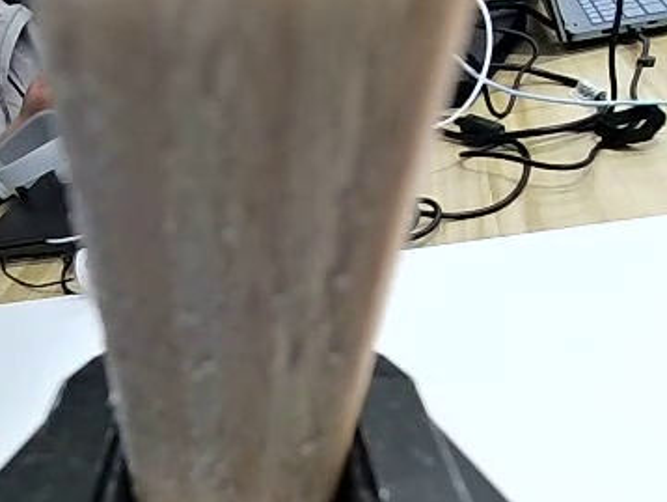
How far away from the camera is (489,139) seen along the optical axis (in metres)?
0.518

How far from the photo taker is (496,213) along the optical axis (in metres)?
0.441

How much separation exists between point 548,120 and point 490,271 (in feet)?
0.702

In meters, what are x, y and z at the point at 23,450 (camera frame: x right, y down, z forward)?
(-0.035, 0.022, 0.057)

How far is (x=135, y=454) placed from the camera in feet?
0.189

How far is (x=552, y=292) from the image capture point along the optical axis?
0.349 m

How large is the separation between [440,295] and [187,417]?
31.7 cm

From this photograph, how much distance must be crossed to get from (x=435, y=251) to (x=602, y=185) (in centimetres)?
13.2

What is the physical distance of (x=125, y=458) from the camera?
59mm

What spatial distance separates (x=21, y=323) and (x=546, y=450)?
388mm

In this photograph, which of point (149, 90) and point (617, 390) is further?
point (617, 390)

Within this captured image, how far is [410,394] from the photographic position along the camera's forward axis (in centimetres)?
7.2

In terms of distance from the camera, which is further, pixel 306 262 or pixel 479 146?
pixel 479 146

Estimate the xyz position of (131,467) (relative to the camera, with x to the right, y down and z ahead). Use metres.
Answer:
(-0.022, 0.024, 0.058)

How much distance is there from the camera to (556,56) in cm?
62.9

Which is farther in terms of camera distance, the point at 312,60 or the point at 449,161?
the point at 449,161

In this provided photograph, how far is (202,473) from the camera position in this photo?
5.9 centimetres

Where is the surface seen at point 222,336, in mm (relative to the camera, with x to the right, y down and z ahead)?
(-11, 8, 54)

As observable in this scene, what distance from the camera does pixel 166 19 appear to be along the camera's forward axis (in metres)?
0.040

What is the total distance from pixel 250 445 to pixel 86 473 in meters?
0.018

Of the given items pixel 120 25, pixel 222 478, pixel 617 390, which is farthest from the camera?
pixel 617 390

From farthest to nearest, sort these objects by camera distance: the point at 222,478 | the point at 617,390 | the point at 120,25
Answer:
1. the point at 617,390
2. the point at 222,478
3. the point at 120,25

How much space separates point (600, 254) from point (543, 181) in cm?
10.8
